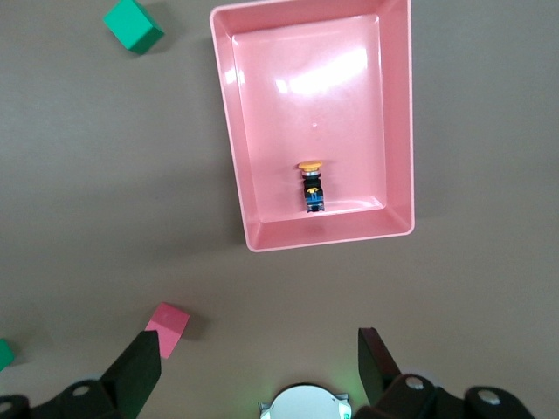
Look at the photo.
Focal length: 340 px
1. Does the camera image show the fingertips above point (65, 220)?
no
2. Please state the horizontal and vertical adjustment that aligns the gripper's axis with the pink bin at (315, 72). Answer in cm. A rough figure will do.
7 to the right, 23 up
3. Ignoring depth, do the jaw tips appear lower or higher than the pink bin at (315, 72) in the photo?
lower
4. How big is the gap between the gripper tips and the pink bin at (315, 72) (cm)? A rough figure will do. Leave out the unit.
44
